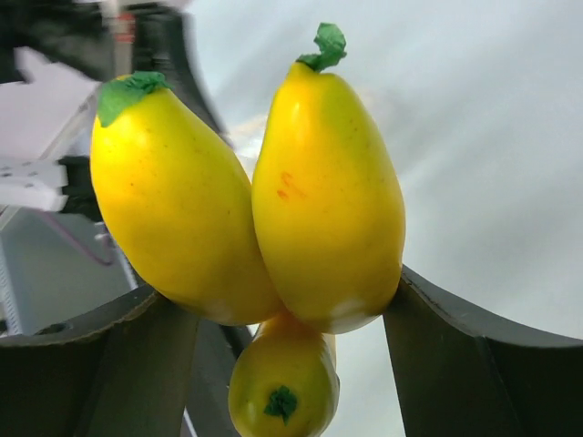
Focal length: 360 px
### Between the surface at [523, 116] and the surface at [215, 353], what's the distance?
Approx. 51.2 centimeters

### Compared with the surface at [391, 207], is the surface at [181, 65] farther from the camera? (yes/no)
Yes

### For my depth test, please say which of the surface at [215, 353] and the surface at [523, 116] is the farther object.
The surface at [215, 353]

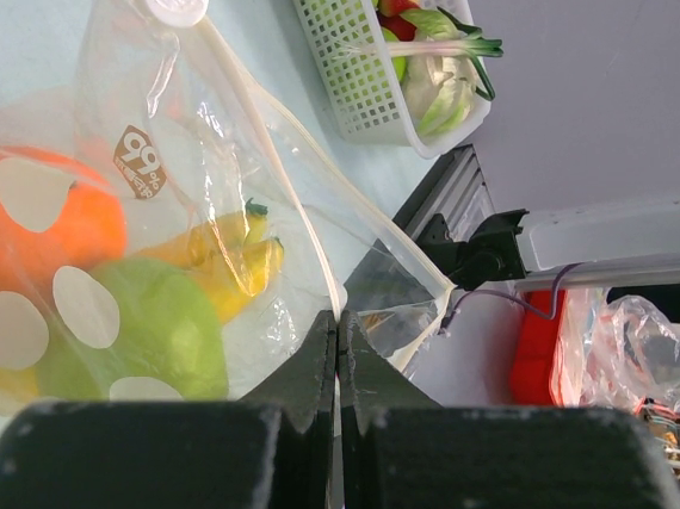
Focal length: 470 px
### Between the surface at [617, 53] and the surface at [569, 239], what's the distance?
Approx. 33.8 centimeters

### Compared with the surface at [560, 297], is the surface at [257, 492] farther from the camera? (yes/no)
No

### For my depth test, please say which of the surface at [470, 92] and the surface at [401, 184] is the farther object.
The surface at [401, 184]

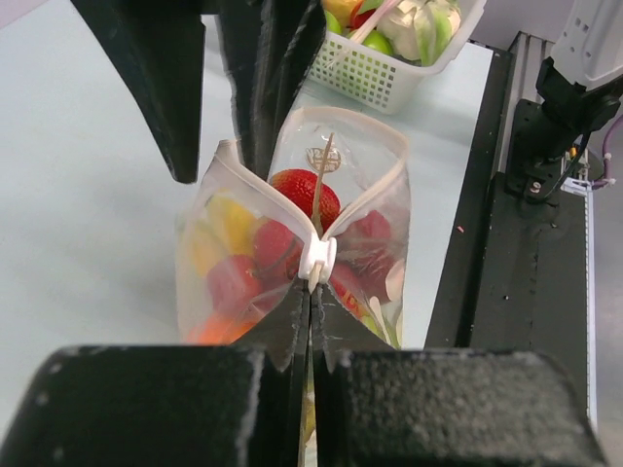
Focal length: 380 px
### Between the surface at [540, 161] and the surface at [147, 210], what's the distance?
Approx. 50.2 centimeters

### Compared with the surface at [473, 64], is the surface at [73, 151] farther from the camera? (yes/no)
No

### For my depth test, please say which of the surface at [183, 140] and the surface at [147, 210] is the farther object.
The surface at [147, 210]

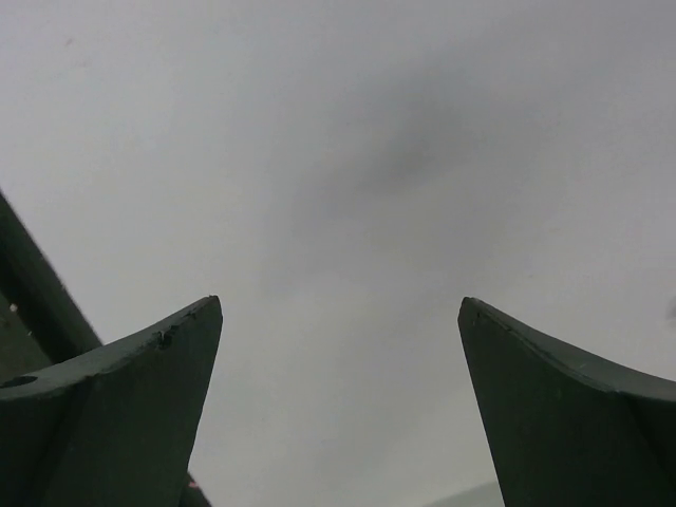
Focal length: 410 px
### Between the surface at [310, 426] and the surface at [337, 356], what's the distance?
Approx. 6.7 centimeters

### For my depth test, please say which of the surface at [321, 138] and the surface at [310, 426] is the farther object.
The surface at [310, 426]

